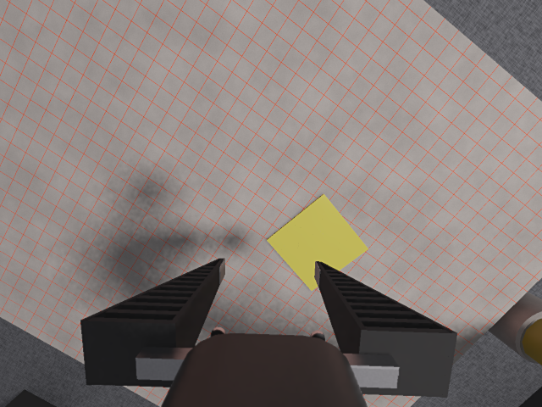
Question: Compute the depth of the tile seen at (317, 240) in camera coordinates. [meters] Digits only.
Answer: 0.305

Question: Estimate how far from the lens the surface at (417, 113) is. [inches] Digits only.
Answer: 10.9

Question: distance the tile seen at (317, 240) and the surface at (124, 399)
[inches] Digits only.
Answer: 70.0

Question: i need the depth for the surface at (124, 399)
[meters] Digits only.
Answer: 1.299

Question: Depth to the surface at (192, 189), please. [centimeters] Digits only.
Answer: 30.0

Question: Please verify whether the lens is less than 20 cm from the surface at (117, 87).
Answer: Nope.

